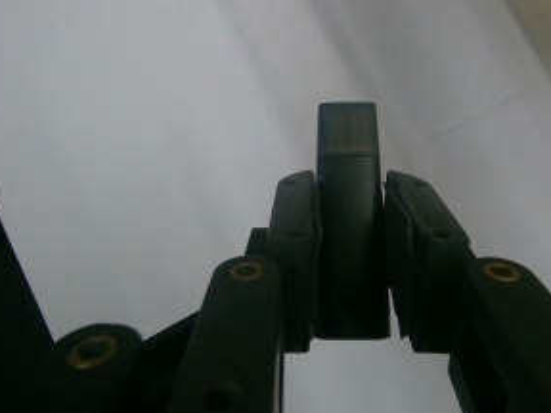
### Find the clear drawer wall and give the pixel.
I can't see the clear drawer wall here.

### What's the camera depth reading for the point at x=463, y=146 (inches)? A rough figure will do. Tell me briefly.
Depth: 9 inches.

### Please report the distance between the lens and the small black block. In inches, please. A rough figure will do. Tell me briefly.
Estimated at 4 inches.

### What's the z-distance of the point at x=395, y=379 from the camera (inches)? A rough figure will do. Tell me briefly.
Roughly 8 inches from the viewpoint.

